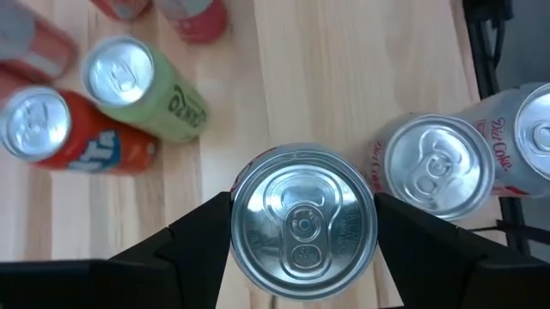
> Depth estimate for the shelved cans at [438, 168], please. Report lengths in cm. Leave out the unit.
13.6
> distance camera the spot at [449, 100]
Report lengths in cm. Leave out the unit.
26.7
> The silver can at [302, 224] and the spot at [46, 192]: which of them is farther from the lens?
spot at [46, 192]
> From the camera's point of view, is the spot at [447, 17] more than 10 cm away?
yes
> How far does the spot at [178, 14] lie from the point of view of this shot in cm? Leave out the unit.
26.5
